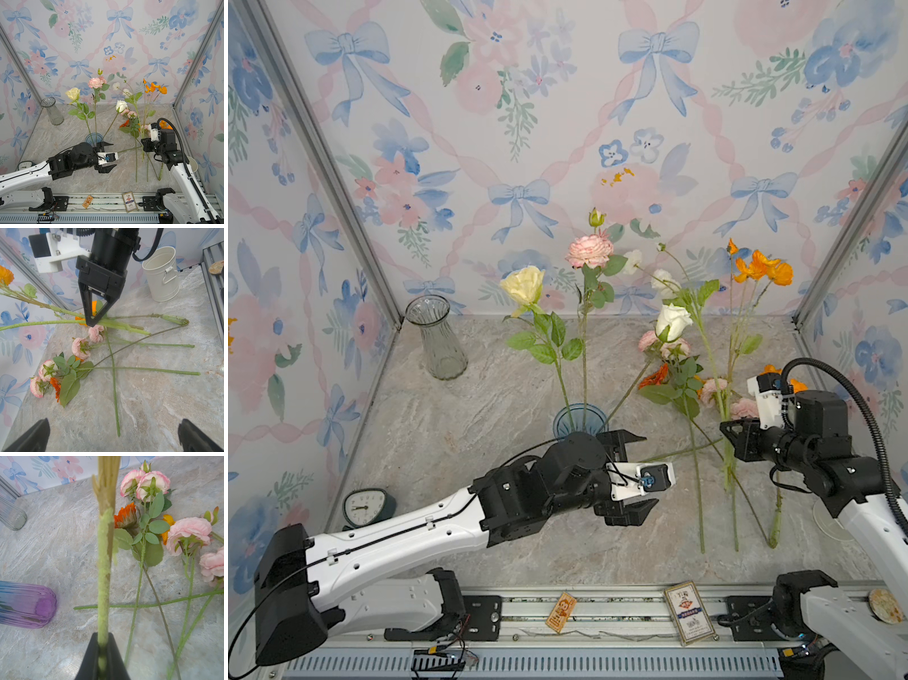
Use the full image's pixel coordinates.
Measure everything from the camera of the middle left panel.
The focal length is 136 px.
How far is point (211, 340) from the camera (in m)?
0.325
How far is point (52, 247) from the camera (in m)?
0.191
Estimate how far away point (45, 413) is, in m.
0.477
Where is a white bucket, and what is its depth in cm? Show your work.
Position in the image: (161, 274)
Edges: (146, 276), (177, 272)
Size in pixels = √((177 − 146)² + (276 − 272)²) = 31 px
Real size ≈ 8.8 cm
Distance = focal length × real size ÷ size in pixels = 136 × 8.8 ÷ 31 = 38.6 cm
